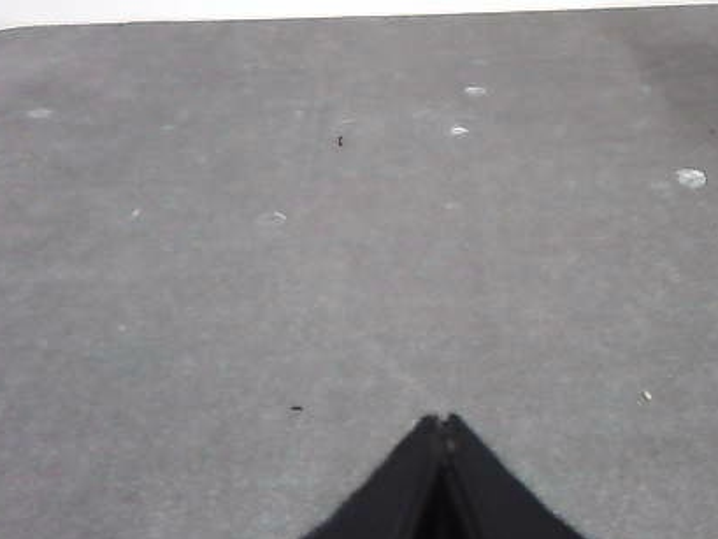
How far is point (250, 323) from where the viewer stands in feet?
1.153

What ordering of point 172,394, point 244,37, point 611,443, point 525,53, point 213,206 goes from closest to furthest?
point 611,443 → point 172,394 → point 213,206 → point 525,53 → point 244,37

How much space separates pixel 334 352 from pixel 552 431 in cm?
9.6

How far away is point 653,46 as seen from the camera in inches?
24.31

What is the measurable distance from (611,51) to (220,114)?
303 mm

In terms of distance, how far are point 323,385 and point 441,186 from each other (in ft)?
0.556

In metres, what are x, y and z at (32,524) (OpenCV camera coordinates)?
(-0.105, 0.083, 0.272)

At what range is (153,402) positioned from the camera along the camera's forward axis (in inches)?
12.41

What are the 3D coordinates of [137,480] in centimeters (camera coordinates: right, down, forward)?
(-7.5, 7.2, 28.3)

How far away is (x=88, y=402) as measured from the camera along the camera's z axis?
1.044ft

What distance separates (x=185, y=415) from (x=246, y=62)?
0.396m

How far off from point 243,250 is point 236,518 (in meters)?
0.166

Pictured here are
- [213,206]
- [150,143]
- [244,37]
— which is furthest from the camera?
[244,37]

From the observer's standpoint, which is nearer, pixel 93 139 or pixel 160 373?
pixel 160 373

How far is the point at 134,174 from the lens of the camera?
482 mm

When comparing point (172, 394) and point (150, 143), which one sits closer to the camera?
point (172, 394)

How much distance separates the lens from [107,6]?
2.424 feet

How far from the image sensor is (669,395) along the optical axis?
0.292 metres

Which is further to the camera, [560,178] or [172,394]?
[560,178]

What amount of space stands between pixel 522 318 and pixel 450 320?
0.031 metres

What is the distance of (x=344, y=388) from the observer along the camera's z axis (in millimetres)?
311

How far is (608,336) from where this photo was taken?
32.4 cm

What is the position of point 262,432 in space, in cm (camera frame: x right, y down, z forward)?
(-3.5, 6.0, 29.6)
